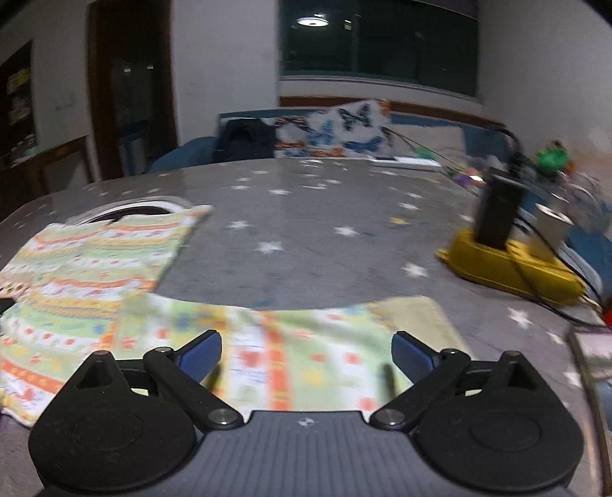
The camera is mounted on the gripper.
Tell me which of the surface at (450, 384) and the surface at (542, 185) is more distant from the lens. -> the surface at (542, 185)
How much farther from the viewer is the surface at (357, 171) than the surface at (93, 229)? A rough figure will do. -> 17 centimetres
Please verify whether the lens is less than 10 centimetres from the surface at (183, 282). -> no
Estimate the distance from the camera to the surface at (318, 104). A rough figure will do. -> 166 centimetres
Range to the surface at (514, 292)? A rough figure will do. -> 21 centimetres
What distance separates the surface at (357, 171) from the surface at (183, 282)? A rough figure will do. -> 39 centimetres
